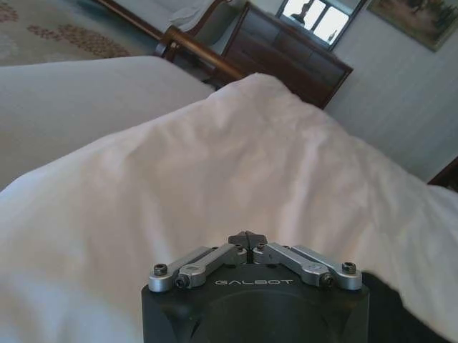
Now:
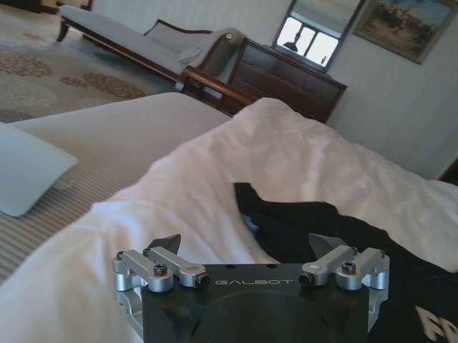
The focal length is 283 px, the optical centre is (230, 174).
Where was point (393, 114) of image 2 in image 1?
[397, 105]
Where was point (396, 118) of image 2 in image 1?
[399, 110]
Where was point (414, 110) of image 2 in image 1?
[420, 102]
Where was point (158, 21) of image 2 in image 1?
out of view
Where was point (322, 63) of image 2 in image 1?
[329, 41]
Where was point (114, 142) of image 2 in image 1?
[43, 116]
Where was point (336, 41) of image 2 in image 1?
[347, 17]
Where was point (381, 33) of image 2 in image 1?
[397, 12]
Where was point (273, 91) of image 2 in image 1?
[271, 66]
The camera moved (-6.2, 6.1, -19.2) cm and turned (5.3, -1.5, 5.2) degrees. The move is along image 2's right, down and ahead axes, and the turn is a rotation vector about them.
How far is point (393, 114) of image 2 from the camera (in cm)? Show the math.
In image 1: (397, 105)
Lens distortion: small
Without the rotation = (397, 105) rotated by (-5.3, 1.5, -5.2) degrees = (398, 116)
Disparity in x = 398 - 393 = 5 px, too small to triangulate
Depth by eye: about 320.2 cm
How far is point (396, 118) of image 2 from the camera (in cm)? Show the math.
In image 1: (399, 110)
Lens distortion: small
Without the rotation = (399, 110) rotated by (-5.3, 1.5, -5.2) degrees = (401, 121)
Disparity in x = 401 - 396 = 5 px, too small to triangulate
Depth by eye: about 320.9 cm
